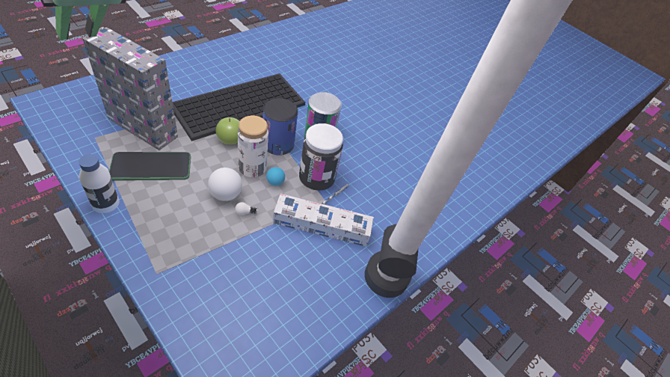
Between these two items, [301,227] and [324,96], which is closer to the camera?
[301,227]

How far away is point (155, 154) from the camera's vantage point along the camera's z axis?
924mm

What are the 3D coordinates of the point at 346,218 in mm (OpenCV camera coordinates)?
(23, 58, 858)

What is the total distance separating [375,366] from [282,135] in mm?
808

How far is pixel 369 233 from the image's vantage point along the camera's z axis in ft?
2.77

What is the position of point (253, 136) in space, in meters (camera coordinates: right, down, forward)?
(-0.157, -0.100, 0.840)

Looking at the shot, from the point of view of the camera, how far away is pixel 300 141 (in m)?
1.03

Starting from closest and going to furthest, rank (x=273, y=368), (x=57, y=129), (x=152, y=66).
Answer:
(x=273, y=368), (x=152, y=66), (x=57, y=129)

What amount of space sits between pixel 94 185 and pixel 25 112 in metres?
0.36

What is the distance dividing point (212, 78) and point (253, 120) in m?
0.34

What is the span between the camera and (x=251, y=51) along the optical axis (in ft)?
4.03

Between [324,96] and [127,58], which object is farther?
[324,96]

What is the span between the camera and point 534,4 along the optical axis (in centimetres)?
39.2

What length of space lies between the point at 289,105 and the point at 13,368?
2.543 ft

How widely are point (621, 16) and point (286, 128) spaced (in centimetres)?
133.9

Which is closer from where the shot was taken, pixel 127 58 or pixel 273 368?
pixel 273 368

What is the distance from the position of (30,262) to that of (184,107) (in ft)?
2.71

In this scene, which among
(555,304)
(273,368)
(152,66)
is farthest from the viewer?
(555,304)

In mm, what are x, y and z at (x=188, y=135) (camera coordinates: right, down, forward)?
(-331, -119, 980)

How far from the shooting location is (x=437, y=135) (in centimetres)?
112.3

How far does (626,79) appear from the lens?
1.46 meters

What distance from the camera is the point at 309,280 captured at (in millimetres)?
802

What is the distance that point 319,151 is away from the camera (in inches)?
33.39
